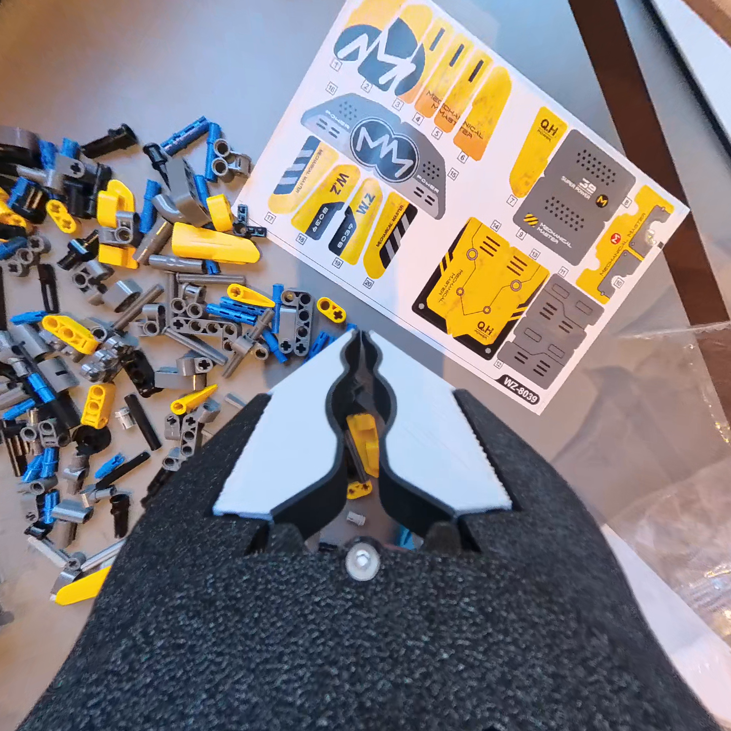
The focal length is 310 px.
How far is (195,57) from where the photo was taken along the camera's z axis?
0.138 m

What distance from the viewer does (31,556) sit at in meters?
0.170

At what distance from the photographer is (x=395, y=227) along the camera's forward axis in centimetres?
15.2

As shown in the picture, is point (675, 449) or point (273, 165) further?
point (675, 449)

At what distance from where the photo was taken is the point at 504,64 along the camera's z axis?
0.472 ft

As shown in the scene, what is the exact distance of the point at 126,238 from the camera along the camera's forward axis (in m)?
0.144

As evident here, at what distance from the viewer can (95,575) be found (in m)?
0.163

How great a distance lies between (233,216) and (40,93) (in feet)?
0.317

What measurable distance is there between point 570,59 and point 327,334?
0.174 metres

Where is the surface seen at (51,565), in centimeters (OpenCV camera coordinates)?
(-17.5, 11.1, 17.1)

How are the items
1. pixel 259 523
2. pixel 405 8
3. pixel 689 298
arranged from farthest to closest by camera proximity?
pixel 689 298, pixel 405 8, pixel 259 523

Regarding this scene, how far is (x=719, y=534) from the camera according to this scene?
10.6cm

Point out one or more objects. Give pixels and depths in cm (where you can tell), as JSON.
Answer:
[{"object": "clear plastic bag", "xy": [652, 395]}, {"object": "sticker sheet", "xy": [455, 198], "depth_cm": 15.2}]

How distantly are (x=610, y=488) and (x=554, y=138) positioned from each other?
7.49 inches

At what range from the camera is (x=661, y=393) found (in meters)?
0.170

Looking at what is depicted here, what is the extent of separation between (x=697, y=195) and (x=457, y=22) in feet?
0.478

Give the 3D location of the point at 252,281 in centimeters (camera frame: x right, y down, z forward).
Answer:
(-5.6, -4.2, 15.3)

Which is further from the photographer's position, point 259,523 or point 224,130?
point 224,130
